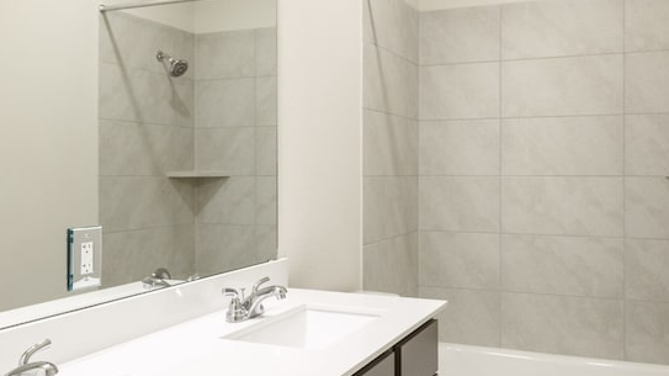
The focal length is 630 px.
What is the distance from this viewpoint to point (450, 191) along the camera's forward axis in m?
3.39

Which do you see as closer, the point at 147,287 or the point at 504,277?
the point at 147,287

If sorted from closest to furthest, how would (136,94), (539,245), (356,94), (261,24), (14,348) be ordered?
(14,348) → (136,94) → (261,24) → (356,94) → (539,245)

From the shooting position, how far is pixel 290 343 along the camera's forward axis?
1869 millimetres

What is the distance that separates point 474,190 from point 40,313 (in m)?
2.44

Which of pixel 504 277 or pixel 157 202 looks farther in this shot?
pixel 504 277

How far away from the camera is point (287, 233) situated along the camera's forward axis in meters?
2.38

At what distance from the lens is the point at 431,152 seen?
11.3ft

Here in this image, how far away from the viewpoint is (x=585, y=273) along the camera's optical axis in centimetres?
311

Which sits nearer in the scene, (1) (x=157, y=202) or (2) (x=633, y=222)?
(1) (x=157, y=202)

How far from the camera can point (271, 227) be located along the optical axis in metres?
2.30

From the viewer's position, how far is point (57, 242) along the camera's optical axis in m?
1.37

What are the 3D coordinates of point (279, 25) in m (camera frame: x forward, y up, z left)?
(2.32, 0.59, 0.20)

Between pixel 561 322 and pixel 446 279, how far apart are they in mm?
626

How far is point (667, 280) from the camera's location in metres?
2.95

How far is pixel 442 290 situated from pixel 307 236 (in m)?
1.30

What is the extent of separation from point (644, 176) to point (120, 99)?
97.2 inches

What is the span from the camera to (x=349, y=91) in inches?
104

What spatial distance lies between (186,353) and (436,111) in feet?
7.59

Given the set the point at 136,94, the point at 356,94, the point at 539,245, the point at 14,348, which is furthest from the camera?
the point at 539,245

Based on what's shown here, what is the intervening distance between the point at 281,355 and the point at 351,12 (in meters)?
1.70

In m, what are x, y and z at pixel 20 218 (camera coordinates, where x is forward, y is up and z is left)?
(1.28, -0.06, 0.62)

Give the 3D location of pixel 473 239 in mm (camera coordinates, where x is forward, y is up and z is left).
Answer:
(3352, -277, -745)
